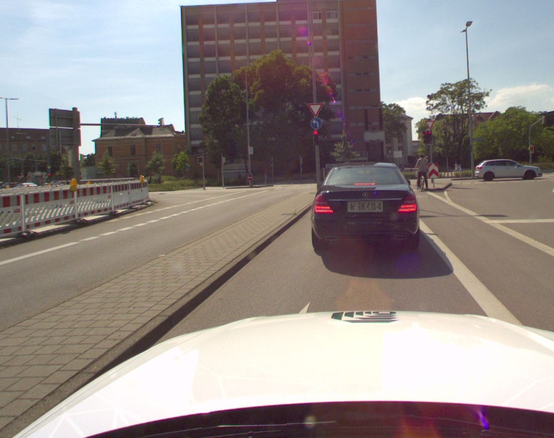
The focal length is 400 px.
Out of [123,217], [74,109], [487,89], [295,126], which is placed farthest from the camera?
[487,89]

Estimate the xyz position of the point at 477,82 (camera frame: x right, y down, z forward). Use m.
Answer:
(37.54, -25.01, 66.67)

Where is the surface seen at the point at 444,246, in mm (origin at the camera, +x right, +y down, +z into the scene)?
(2982, 507, 6801)

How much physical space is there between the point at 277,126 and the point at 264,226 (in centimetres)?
5126

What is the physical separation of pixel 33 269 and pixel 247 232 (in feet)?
11.3

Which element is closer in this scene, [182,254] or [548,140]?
[182,254]

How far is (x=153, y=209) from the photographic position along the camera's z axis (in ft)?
60.7

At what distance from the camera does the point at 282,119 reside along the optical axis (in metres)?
57.2

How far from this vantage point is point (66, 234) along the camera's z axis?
12.1 m

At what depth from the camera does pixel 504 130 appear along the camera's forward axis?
4309cm

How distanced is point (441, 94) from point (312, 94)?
27.5 metres

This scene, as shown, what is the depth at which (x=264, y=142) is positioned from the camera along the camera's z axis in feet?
191

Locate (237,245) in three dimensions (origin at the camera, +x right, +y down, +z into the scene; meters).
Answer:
(-0.62, 0.42, 7.22)

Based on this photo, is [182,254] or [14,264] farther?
[14,264]

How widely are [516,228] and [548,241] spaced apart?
1483 millimetres

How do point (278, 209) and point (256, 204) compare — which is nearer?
point (278, 209)

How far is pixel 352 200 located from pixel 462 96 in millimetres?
75131

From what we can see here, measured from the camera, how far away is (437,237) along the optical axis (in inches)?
293

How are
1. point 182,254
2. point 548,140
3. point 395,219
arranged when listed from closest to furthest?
point 395,219, point 182,254, point 548,140

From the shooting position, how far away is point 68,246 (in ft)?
32.1

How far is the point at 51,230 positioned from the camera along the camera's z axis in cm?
1233

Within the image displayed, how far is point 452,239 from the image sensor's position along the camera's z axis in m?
7.27

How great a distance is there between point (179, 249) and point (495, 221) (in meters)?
7.12
